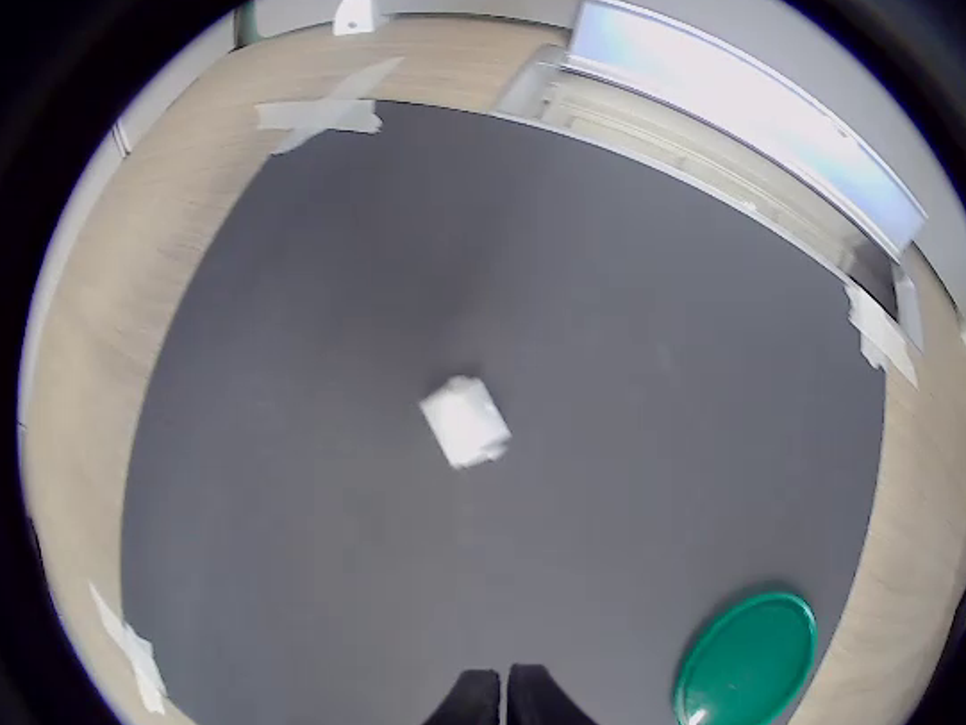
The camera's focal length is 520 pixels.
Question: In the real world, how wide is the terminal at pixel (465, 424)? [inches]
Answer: 0.9 inches

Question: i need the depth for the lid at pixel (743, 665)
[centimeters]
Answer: 18.0 centimeters

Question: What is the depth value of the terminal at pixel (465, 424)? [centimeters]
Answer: 18.4 centimeters

